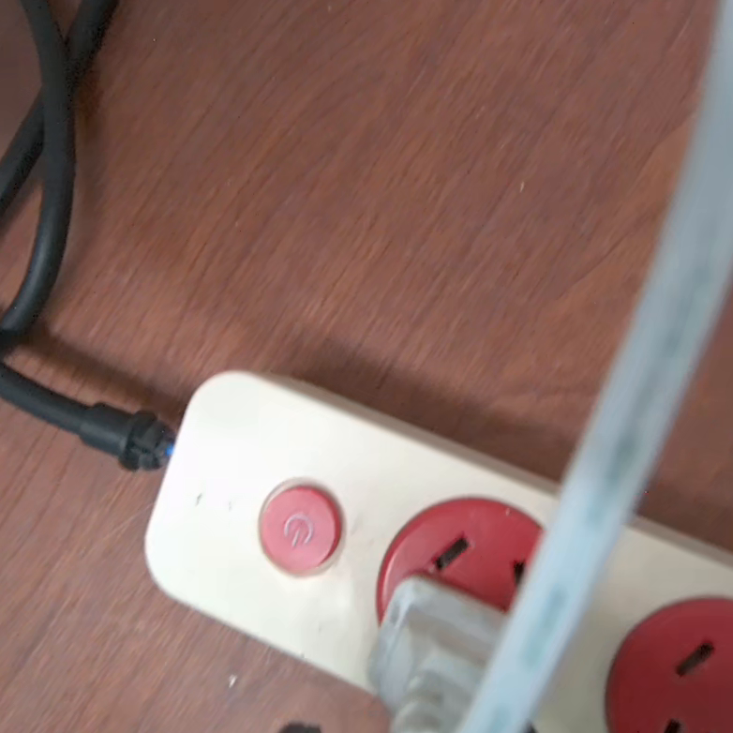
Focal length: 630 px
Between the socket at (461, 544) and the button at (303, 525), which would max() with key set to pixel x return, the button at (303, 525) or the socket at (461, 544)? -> the socket
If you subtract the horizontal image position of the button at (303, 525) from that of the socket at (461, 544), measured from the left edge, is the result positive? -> yes
